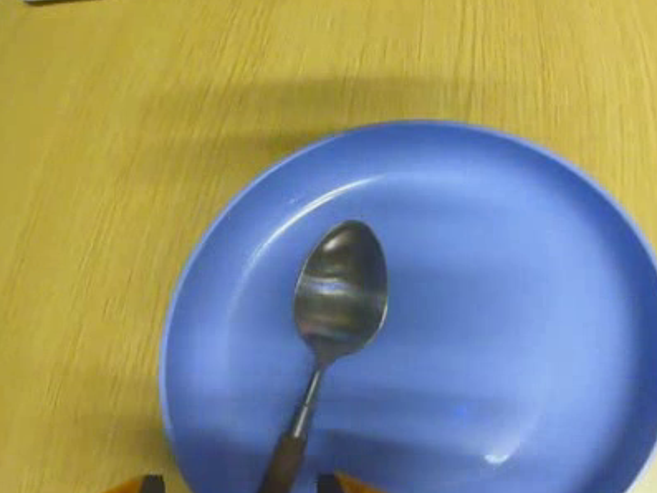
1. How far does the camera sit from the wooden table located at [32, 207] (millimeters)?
about 315 millimetres
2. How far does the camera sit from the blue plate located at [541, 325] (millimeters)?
about 211 millimetres
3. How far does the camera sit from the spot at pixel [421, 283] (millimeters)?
about 230 millimetres
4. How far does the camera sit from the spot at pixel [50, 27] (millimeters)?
about 392 millimetres
